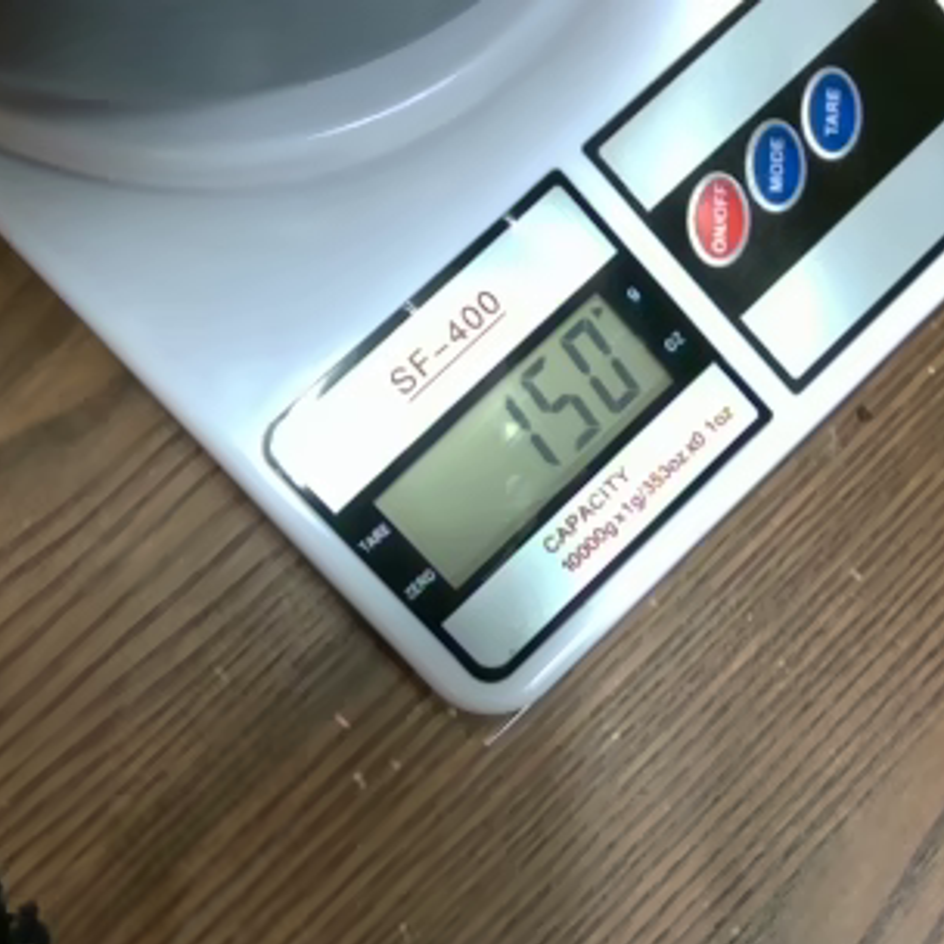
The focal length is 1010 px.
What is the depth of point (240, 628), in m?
0.178
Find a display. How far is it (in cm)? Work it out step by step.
Pixel: (579, 389)
Endpoints: (416, 544), (636, 334)
Size in pixels = sqrt((636 - 416)^2 + (544 - 334)^2) = 304 px
True size: about 5.1 cm
Distance = focal length * true size / size in pixels = 1010 * 5.1 / 304 = 16.9 cm
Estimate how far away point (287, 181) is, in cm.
16.1
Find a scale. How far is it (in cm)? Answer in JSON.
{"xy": [501, 277], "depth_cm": 16.6}
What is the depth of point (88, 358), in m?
0.180
